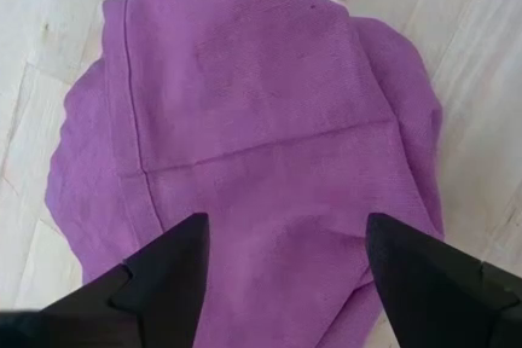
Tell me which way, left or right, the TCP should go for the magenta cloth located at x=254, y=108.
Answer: Pretty sure it's left.
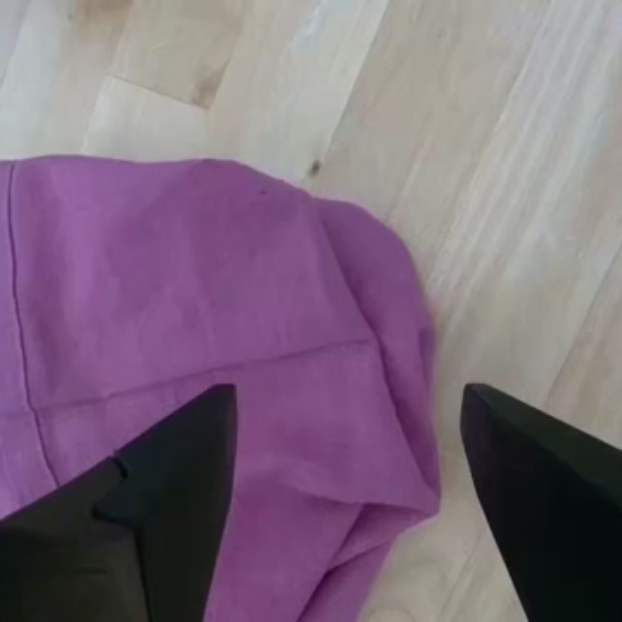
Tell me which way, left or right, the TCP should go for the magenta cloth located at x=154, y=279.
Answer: Pretty sure it's left.
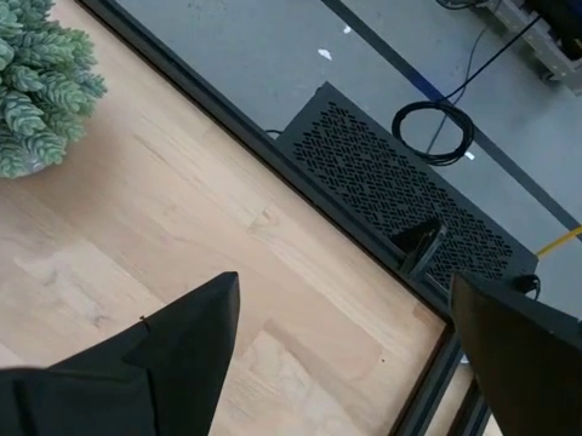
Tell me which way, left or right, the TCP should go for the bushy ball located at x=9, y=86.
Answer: Pretty sure it's left.
